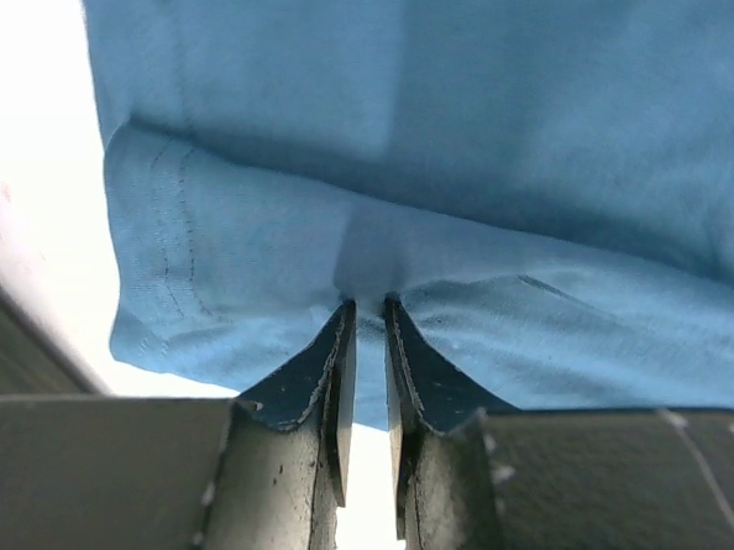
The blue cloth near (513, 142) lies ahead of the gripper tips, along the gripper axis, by 0.010 m.
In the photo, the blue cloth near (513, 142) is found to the right of the gripper.
